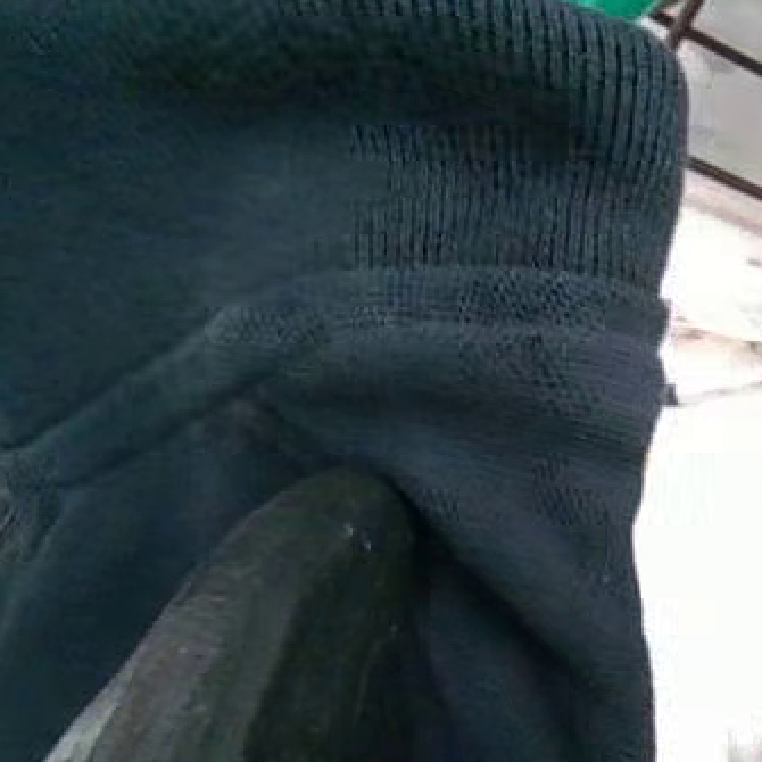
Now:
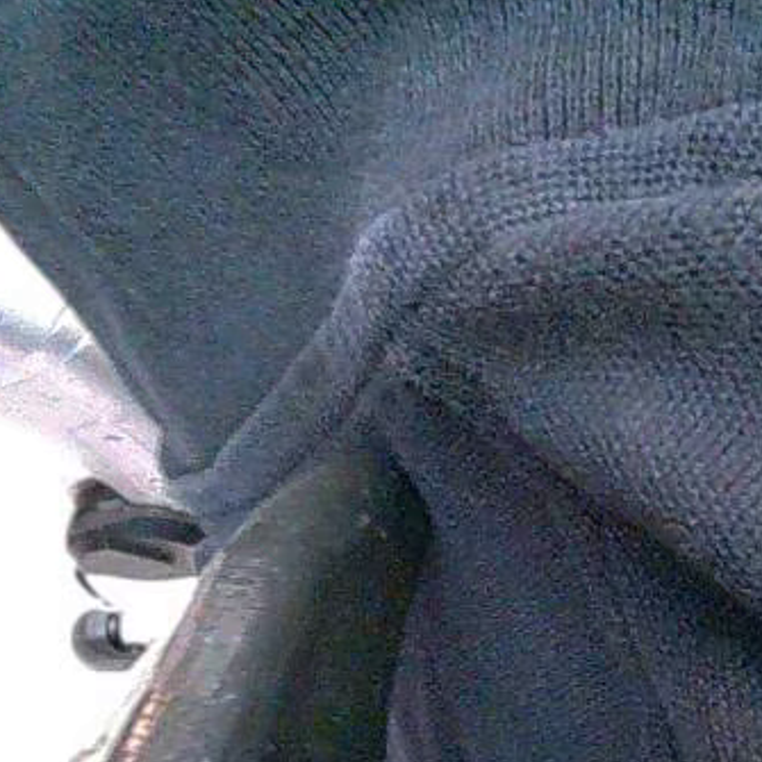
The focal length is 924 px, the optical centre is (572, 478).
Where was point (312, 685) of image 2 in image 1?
on the gripper
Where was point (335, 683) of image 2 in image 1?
on the gripper
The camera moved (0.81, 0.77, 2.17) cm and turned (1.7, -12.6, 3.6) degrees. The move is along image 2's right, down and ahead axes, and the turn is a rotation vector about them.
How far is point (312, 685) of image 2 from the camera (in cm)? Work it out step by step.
In image 1: it moves with the camera, so can't triangulate
Estimated depth: about 6.6 cm
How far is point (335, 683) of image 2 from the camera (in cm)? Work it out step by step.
In image 1: it moves with the camera, so can't triangulate
Estimated depth: about 7.1 cm
